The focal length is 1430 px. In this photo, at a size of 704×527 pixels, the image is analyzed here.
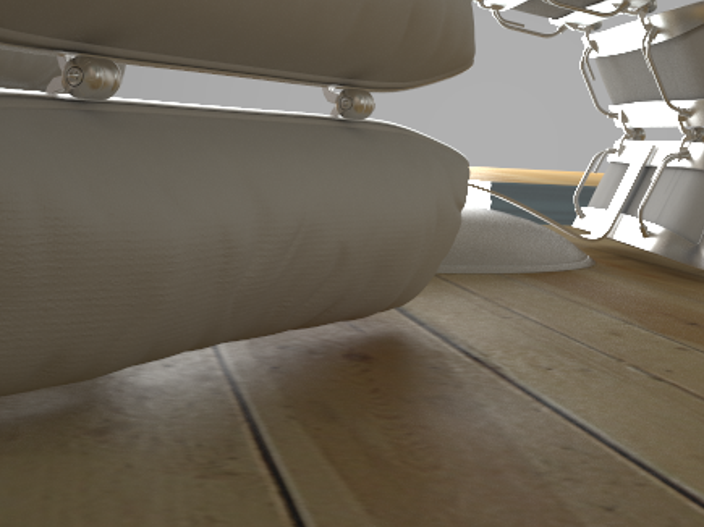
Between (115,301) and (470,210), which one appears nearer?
(115,301)

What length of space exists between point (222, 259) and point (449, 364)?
0.71ft

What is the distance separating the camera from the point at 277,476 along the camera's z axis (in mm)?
586

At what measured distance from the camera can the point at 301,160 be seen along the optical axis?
2.67 feet

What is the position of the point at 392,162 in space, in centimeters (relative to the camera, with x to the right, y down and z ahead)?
(3, -6, 92)

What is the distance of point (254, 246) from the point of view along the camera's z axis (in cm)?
75

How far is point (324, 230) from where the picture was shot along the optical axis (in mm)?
814

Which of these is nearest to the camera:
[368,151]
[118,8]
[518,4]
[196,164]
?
[118,8]

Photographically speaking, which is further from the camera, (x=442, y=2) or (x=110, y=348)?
(x=442, y=2)

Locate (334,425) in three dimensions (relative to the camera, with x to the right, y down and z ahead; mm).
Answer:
(-7, 75, 687)

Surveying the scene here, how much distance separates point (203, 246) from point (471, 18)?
1.24 ft

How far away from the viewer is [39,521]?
0.51m

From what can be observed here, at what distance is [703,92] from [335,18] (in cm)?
80

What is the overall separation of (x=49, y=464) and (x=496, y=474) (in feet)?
0.58

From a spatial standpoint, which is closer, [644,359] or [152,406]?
[152,406]

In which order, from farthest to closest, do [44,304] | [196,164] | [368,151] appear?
[368,151] → [196,164] → [44,304]

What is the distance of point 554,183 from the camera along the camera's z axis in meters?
5.09

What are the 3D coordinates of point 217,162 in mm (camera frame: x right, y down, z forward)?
(-68, -52, 734)

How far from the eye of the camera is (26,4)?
1.99 ft

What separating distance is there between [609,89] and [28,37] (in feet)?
4.51

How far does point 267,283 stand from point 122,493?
235 millimetres

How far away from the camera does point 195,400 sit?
0.74 m

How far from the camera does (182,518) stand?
52 cm
